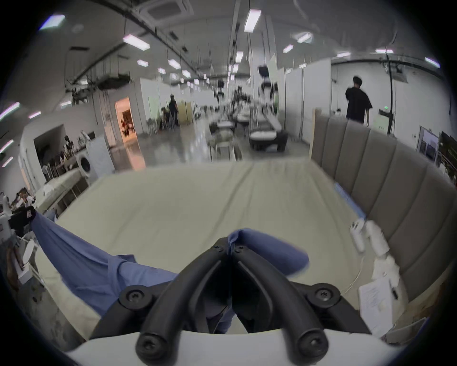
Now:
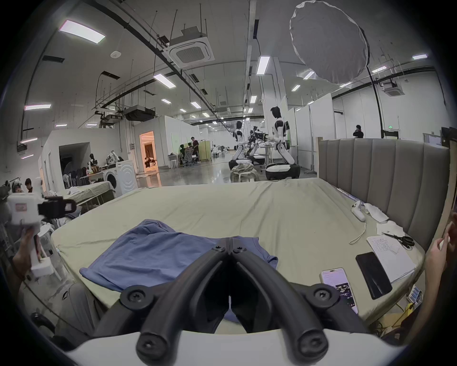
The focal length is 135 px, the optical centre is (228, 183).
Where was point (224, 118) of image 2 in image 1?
[207, 76]
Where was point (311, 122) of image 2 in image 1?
[303, 86]
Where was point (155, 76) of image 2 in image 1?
[125, 39]
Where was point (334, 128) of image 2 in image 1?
[330, 98]
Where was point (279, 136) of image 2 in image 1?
[265, 98]
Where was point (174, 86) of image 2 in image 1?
[148, 47]
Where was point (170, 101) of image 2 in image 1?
[146, 61]
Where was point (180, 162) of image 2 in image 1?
[160, 127]
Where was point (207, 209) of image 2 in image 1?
[165, 216]
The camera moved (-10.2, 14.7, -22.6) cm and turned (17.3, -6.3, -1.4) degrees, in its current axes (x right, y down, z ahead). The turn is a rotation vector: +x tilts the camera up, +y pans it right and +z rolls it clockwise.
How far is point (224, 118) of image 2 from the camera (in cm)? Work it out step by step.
In image 1: (207, 76)
Lens distortion: too large to triangulate
Depth by eye ≈ 814.3 cm
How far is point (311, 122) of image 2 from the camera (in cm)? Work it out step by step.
In image 1: (303, 86)
Lens distortion: too large to triangulate
Depth by eye ≈ 277.9 cm
